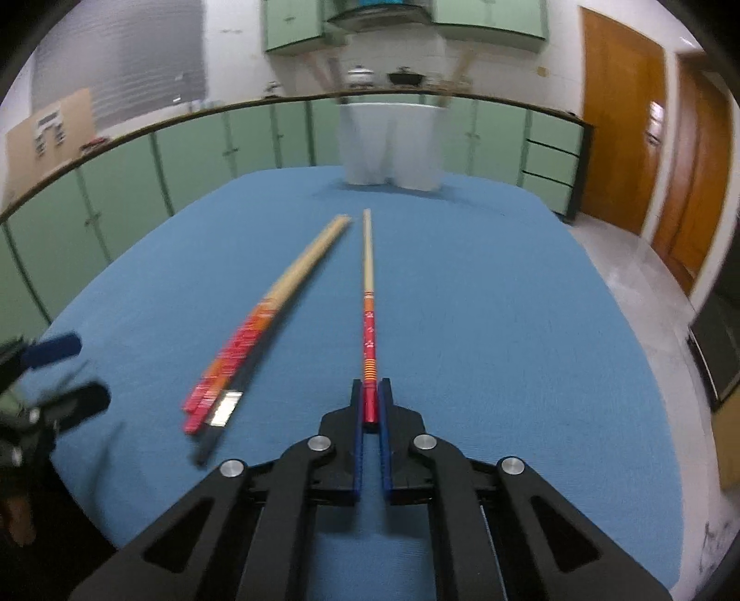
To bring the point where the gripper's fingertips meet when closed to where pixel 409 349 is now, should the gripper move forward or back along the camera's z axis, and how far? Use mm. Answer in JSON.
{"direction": "forward", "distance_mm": 21}

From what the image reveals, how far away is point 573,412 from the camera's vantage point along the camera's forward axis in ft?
0.370

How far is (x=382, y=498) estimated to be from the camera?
0.304 ft

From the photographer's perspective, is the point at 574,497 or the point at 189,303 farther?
the point at 189,303

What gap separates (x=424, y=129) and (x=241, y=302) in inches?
11.84

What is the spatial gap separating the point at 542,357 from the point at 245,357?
16.8 cm

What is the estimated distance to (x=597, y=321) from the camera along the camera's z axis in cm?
16.2

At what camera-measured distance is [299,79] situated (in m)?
2.092

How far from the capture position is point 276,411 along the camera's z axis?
0.122 meters

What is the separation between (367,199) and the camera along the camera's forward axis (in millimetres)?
329

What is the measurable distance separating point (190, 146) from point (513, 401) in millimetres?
1726

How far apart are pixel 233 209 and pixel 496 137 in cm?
186.2

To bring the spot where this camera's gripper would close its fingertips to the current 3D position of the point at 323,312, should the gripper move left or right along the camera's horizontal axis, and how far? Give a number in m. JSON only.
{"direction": "left", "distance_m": 0.030}

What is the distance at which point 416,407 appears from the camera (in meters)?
0.124

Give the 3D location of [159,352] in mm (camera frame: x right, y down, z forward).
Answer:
(-139, 24, 148)

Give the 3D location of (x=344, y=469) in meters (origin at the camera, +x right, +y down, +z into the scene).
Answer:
(-0.007, 0.042, 0.068)

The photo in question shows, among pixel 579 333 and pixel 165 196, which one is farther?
pixel 165 196

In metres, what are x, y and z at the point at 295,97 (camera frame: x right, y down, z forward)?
(-0.584, -1.691, 1.664)

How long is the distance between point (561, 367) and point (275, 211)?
0.325m

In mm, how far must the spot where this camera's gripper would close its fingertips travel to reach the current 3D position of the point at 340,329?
48

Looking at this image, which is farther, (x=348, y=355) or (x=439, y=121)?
(x=439, y=121)

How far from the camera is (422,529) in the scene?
0.270 ft

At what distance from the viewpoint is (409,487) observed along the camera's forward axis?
0.062 metres

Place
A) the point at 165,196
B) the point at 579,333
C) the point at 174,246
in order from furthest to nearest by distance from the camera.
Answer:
1. the point at 165,196
2. the point at 174,246
3. the point at 579,333

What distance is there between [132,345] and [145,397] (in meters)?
0.057

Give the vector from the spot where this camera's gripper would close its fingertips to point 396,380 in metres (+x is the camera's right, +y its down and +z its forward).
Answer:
(0.012, -0.005, 0.007)

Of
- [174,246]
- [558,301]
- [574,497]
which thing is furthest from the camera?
[174,246]
